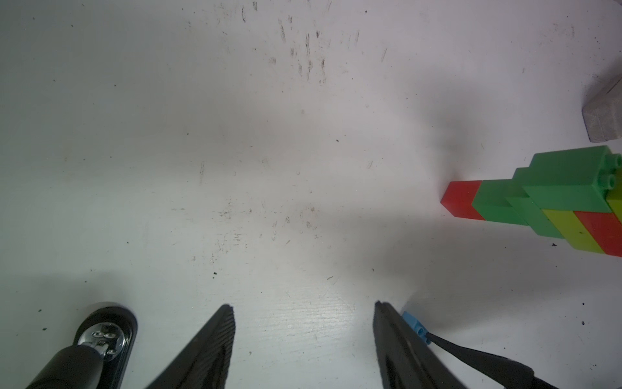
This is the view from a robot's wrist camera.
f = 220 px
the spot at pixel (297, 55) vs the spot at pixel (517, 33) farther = The spot at pixel (517, 33)
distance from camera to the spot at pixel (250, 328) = 21 cm
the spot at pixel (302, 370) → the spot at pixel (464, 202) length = 25 cm
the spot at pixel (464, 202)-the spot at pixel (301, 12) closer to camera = The spot at pixel (301, 12)
